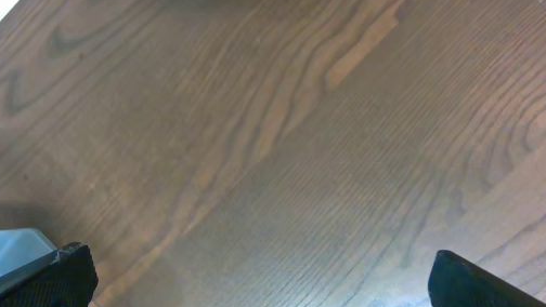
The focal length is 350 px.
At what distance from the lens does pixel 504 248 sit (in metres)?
0.348

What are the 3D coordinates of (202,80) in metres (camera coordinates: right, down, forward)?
(-0.078, -0.080, 0.381)

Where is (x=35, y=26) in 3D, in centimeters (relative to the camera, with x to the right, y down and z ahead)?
(-28.5, -15.3, 40.2)

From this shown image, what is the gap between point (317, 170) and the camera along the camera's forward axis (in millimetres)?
367

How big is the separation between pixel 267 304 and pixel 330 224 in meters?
0.107

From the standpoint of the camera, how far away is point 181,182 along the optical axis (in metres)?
0.380

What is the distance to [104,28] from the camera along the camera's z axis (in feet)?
1.291

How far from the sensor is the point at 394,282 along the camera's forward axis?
357 millimetres

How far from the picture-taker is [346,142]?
0.365 meters

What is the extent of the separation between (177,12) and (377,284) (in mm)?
361

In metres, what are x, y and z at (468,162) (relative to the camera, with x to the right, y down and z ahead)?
(0.192, 0.009, 0.354)

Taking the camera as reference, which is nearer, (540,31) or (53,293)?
(53,293)

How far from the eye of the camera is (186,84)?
382 millimetres

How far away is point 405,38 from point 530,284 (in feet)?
0.877

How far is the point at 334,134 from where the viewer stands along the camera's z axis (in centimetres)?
36.6

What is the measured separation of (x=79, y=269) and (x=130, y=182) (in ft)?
1.030

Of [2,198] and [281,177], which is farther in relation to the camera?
[2,198]

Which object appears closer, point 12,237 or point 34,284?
point 34,284

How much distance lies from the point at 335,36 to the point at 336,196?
16.7cm

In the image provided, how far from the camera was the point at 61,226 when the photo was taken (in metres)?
0.391

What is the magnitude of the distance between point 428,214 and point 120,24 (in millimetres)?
391

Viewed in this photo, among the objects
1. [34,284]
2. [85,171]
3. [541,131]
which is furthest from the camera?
[85,171]

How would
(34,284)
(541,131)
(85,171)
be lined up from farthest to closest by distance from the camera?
(85,171) → (541,131) → (34,284)
